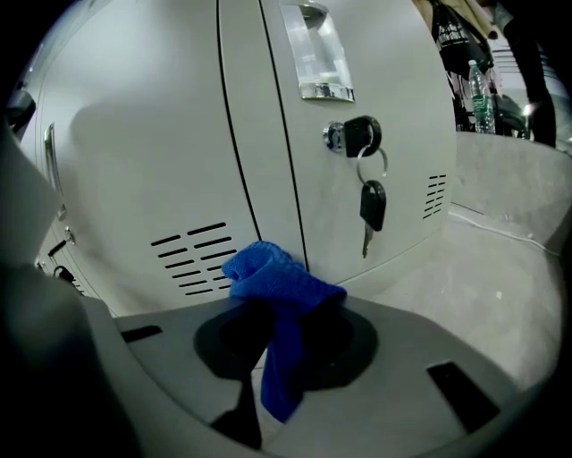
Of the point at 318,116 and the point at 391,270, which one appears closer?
the point at 318,116

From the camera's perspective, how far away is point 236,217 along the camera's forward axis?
3.47 inches

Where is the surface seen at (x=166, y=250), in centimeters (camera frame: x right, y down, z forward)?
(-9.3, 1.9, 8.3)

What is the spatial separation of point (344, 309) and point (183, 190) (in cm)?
12.1

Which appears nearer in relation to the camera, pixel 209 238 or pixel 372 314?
pixel 372 314

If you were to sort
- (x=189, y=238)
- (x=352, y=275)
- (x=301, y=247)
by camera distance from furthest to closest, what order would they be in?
(x=352, y=275)
(x=301, y=247)
(x=189, y=238)

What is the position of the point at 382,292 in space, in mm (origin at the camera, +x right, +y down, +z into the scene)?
(152, 109, 178)

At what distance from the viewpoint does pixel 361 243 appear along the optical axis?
0.12 meters

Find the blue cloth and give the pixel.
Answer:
(268, 269)

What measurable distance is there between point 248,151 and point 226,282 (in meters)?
0.10

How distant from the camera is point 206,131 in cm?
6.4

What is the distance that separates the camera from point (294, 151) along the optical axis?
0.08m

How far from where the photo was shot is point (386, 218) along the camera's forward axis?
0.398 feet

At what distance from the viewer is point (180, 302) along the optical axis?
0.10m

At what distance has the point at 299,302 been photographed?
79 millimetres

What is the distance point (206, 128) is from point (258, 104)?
0.114 feet

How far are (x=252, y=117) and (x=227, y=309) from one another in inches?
4.41

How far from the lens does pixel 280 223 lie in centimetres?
9.7
